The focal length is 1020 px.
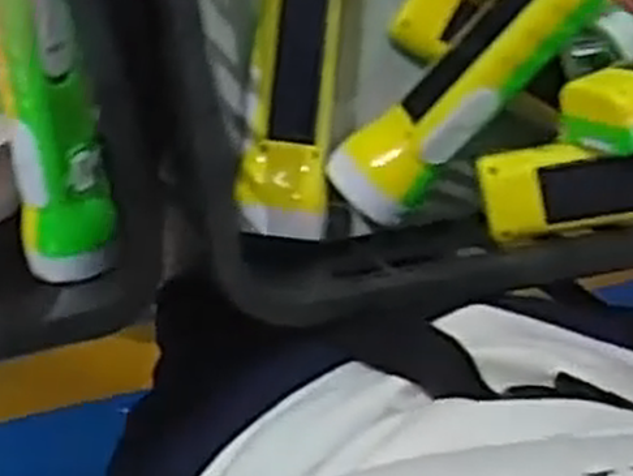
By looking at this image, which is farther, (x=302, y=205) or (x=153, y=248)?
(x=302, y=205)

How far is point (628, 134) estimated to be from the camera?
48.3cm

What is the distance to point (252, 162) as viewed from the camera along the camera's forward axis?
0.551m

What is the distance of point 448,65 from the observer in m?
0.546

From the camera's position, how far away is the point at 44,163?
501 mm

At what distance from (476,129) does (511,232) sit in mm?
63

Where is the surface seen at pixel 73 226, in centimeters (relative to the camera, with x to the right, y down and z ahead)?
(-12.7, -0.6, 52.4)

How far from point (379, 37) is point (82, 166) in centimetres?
19.1

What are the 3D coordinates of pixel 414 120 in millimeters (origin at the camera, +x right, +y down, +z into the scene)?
(51, -62, 547)

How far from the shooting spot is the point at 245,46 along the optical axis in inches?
22.82

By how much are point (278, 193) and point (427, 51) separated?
114 millimetres

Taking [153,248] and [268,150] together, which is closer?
[153,248]

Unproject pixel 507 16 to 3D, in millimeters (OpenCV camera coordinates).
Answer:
(97, -114, 532)

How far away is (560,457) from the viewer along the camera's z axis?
23.6 centimetres

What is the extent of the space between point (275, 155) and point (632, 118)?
0.176 metres

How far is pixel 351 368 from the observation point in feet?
1.423

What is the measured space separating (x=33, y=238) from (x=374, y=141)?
190mm

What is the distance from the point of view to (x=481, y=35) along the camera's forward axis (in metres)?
0.540

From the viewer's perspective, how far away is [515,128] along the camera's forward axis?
557 millimetres
